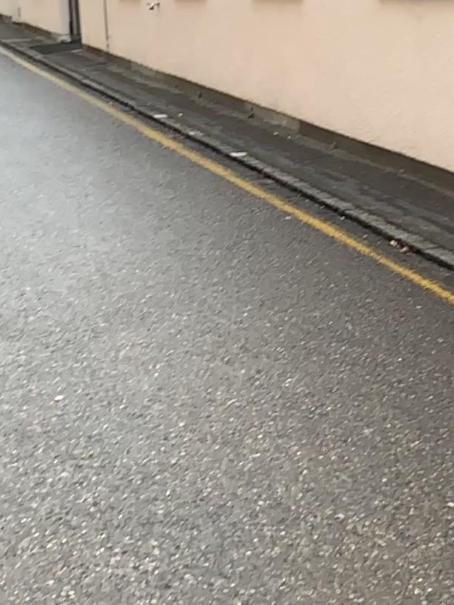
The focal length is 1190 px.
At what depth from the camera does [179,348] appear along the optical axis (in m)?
4.71

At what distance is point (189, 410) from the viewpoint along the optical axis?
4124 mm

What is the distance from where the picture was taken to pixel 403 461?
3741mm

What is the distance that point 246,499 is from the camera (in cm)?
347

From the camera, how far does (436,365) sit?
4558 millimetres
